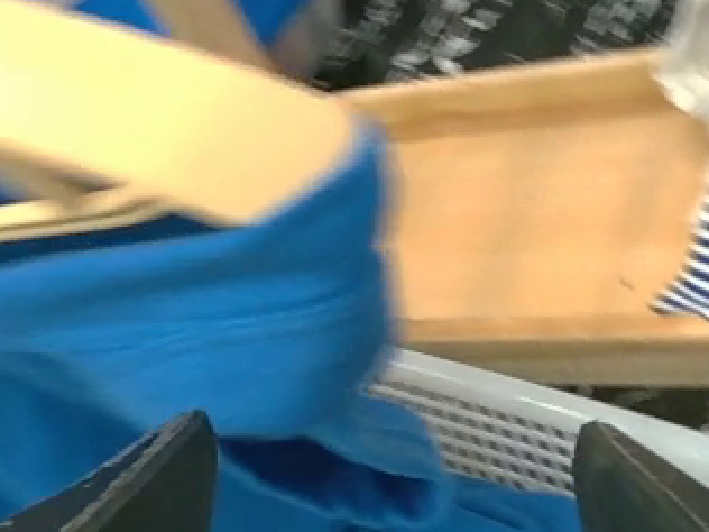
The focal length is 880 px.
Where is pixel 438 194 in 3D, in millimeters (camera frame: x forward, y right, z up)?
(667, 64, 53)

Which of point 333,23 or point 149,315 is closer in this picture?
point 149,315

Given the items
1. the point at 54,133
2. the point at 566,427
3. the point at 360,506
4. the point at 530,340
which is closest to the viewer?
the point at 54,133

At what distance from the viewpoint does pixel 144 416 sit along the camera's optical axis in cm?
17.9

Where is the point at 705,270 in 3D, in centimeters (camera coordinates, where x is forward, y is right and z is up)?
(50.9, 20.7, -0.3)

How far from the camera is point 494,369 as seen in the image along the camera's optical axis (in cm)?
53.9

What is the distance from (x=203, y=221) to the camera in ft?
0.47

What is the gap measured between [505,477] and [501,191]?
0.812ft

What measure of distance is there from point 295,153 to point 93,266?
4.4cm

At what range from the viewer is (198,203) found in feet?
0.45

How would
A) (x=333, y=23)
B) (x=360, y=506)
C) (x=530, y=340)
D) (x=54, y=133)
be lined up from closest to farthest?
(x=54, y=133), (x=360, y=506), (x=530, y=340), (x=333, y=23)

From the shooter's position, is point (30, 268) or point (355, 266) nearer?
point (355, 266)

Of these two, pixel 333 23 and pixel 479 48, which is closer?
pixel 479 48

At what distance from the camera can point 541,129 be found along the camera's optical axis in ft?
2.18

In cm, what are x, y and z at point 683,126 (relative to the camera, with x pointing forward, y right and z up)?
(60.9, 22.9, 9.7)

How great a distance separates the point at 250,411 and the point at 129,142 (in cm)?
5.3

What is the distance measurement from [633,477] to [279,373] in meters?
0.07

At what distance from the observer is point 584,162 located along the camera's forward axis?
2.058 ft

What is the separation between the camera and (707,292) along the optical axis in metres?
0.50

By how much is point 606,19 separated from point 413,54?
0.17 metres

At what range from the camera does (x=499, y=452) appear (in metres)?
0.45

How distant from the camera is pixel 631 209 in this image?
1.920 ft
